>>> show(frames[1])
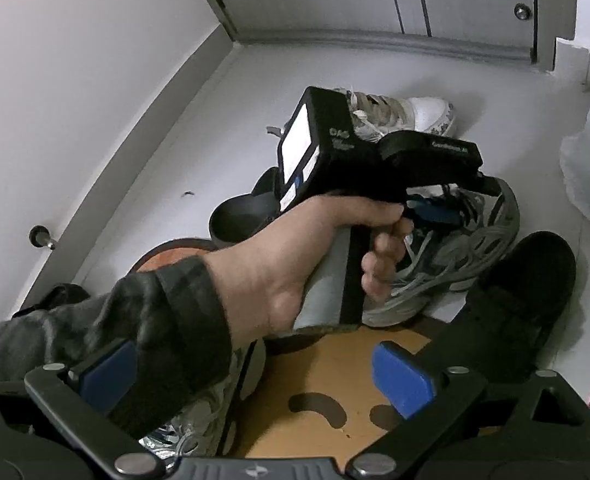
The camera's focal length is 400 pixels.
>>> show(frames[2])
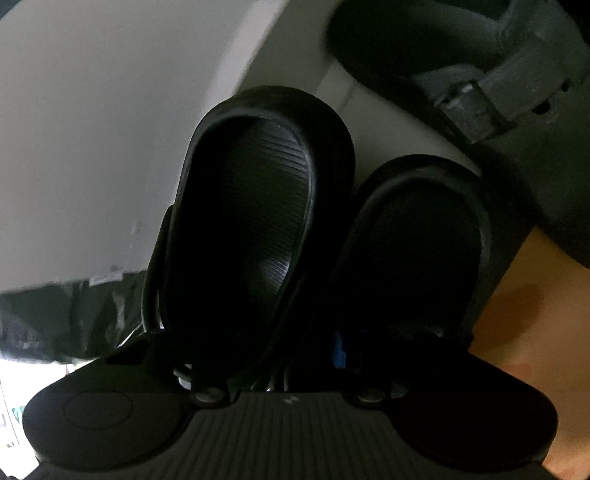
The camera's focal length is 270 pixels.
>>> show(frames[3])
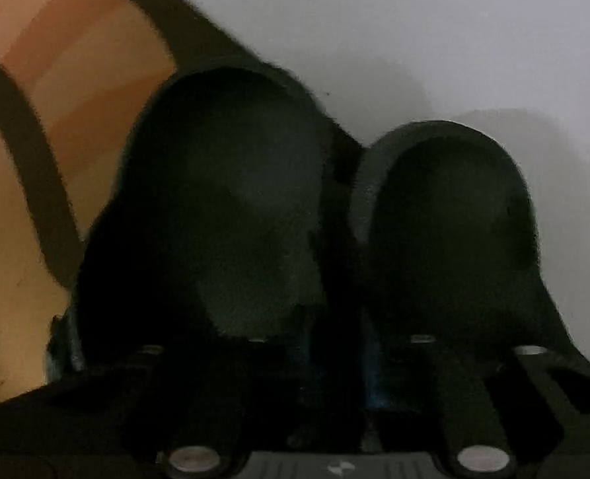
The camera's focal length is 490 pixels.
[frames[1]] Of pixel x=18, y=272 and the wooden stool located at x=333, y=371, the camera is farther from pixel x=18, y=272.
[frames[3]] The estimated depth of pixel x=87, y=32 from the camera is 233mm.
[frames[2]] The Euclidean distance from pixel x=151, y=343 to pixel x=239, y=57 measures 161mm.
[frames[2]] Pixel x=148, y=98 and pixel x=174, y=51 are 31mm apart.
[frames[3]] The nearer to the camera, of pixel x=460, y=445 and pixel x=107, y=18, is pixel x=460, y=445.
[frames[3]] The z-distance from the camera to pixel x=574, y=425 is 62mm.
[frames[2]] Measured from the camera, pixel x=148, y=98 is 126mm away.
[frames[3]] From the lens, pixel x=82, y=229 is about 229mm away.
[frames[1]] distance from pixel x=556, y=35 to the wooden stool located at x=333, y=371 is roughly 657mm
